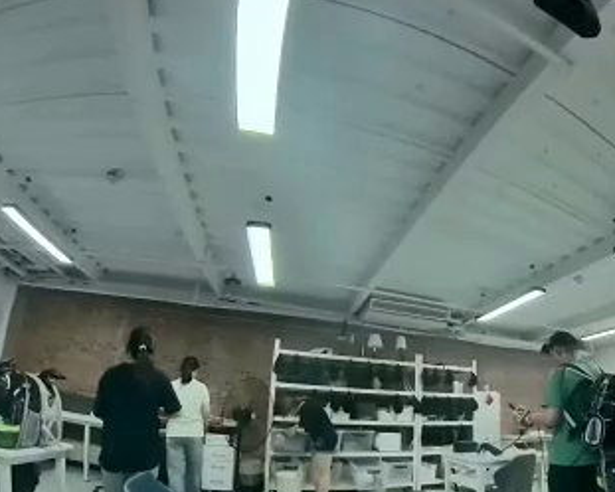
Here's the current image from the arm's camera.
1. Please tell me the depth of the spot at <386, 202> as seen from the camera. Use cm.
approximately 258.2 centimetres
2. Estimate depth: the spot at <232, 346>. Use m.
approximately 4.190 metres
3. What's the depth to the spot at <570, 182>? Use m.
approximately 1.781 metres
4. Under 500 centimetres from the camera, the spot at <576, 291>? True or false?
true
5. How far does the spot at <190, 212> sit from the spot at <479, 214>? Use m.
approximately 2.649 metres
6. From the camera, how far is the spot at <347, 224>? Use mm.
approximately 2966 millimetres
